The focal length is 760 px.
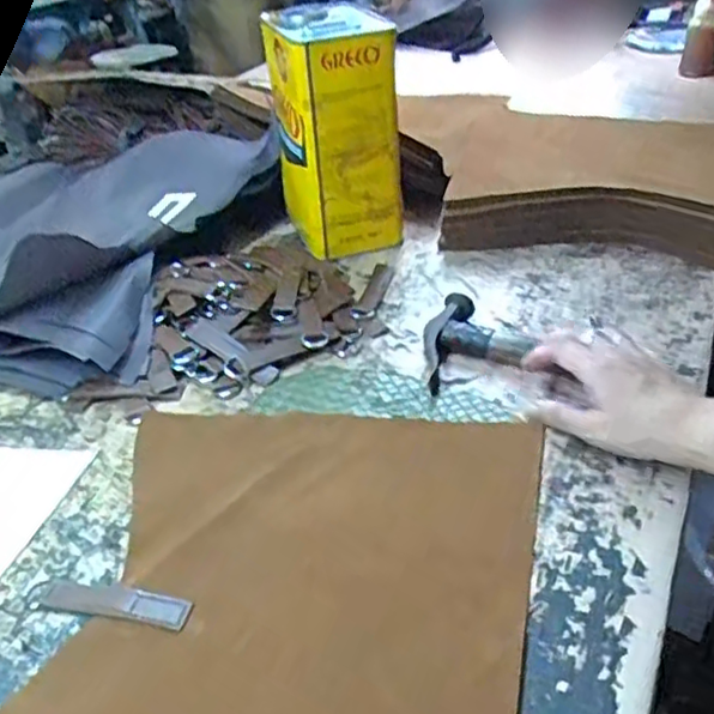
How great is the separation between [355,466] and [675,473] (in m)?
0.223

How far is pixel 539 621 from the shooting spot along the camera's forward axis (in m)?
0.440

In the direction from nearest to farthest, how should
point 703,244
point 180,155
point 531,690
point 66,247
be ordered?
point 531,690 → point 66,247 → point 703,244 → point 180,155

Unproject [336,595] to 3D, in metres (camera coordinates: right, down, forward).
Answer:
(-0.013, 0.145, 0.461)

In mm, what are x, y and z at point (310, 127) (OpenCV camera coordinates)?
(-47, -234, 778)

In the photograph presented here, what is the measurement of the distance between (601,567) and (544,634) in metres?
0.063

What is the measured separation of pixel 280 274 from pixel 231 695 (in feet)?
1.463

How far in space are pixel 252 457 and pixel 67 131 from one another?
0.886 meters

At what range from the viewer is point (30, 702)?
16.56 inches

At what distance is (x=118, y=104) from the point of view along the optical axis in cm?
127.0

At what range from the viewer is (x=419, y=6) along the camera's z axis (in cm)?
181.7

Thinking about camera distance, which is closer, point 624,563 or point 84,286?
point 624,563

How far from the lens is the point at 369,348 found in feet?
2.292

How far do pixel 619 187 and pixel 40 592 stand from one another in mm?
687

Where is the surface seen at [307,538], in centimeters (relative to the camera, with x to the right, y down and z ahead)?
(-3.3, 12.1, 50.6)

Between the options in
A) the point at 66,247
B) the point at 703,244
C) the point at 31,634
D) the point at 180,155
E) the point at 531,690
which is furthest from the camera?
the point at 180,155

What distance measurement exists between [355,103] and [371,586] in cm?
49.7

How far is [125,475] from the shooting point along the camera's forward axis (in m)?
0.575

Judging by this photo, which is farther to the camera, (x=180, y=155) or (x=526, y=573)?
(x=180, y=155)

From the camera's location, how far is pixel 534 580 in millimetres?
464

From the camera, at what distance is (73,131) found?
1.221 meters

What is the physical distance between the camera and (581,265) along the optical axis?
807 millimetres

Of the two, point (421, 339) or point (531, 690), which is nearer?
point (531, 690)
